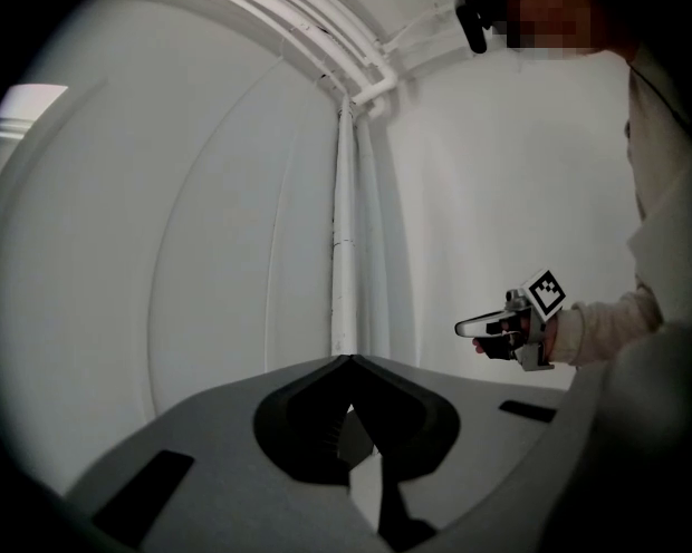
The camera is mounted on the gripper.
In the real scene, point <236, 271> and point <200, 299> are separated by 4.3 inches, point to point.
In the real scene, point <500, 332> and point <204, 191> are separated by 27.5 inches, point to point.
In the real scene, point <362, 330> and point <289, 201> are separated by 23.0 inches, point to point.
The depth at point <236, 271> is 15.1 inches.
Looking through the camera, point <500, 332> is about 8.1 inches away.
In this image, the depth of point <289, 201> is roughly 21.0 inches.
Measured from the camera, point <200, 299> is 12.3 inches away.
